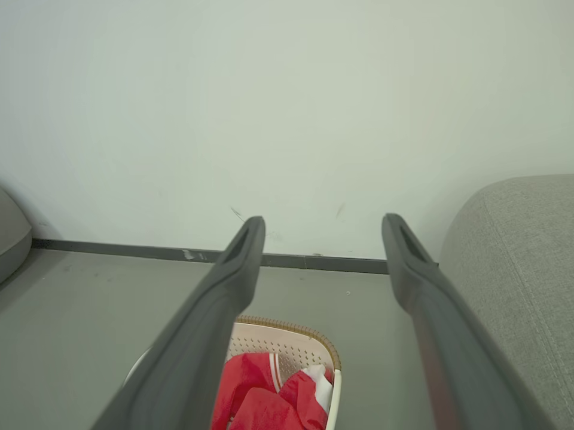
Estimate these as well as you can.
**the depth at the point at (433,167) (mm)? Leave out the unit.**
516

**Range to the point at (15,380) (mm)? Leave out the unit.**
638

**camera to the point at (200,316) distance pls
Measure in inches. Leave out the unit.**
2.8

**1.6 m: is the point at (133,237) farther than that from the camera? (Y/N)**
N.

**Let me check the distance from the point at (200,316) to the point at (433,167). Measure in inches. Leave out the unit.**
21.3

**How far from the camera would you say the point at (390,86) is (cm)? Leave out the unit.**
46.3

